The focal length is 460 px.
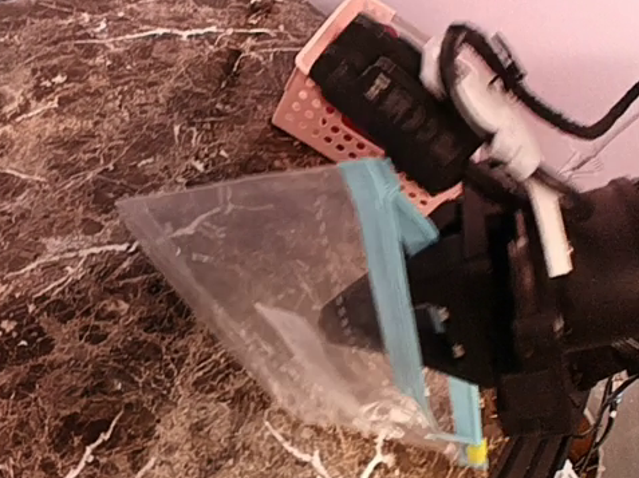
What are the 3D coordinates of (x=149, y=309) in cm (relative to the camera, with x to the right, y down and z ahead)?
(-11.6, 4.8, 29.7)

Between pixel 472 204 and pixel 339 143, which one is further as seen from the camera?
pixel 339 143

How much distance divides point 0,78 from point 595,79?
27.97 inches

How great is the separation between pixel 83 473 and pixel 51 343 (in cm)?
8.5

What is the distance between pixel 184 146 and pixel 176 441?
251mm

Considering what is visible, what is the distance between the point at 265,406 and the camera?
30.0cm

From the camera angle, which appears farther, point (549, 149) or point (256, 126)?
point (549, 149)

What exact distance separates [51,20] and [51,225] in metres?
0.274

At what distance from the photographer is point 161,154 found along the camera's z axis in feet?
1.230

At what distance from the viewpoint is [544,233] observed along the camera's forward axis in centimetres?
12.7

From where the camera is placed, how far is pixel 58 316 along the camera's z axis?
26.3cm

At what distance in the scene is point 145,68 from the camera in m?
0.424

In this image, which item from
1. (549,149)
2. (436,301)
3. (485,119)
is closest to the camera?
(485,119)

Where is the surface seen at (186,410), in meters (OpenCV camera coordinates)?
(-0.084, 0.110, 0.273)

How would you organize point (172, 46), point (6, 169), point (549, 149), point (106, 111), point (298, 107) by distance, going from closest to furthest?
point (6, 169)
point (106, 111)
point (298, 107)
point (172, 46)
point (549, 149)

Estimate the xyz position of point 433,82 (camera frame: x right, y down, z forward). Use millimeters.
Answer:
(30, -40, 112)

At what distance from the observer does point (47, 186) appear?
1.005 feet

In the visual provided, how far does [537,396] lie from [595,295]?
38mm

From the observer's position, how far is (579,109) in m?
0.574

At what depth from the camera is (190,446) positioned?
0.855 ft

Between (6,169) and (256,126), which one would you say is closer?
(6,169)

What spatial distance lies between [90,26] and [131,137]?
180 millimetres

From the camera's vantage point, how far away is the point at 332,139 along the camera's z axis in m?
0.449
